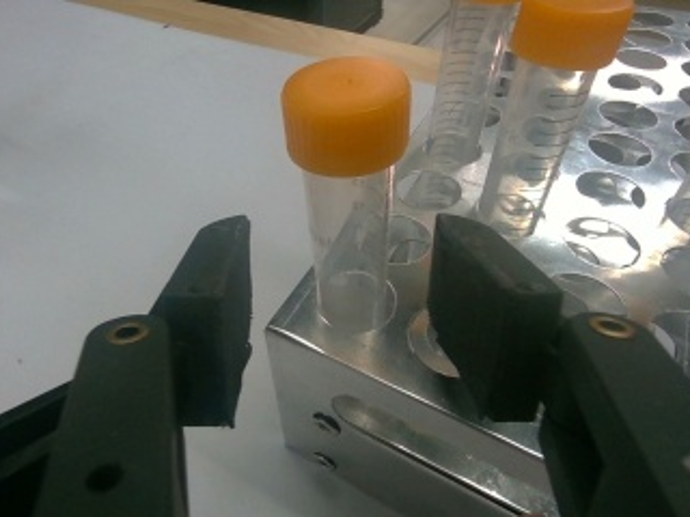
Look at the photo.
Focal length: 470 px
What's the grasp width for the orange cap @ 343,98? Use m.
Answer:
Something like 0.020 meters.
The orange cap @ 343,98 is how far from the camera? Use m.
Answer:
Close to 0.071 meters.
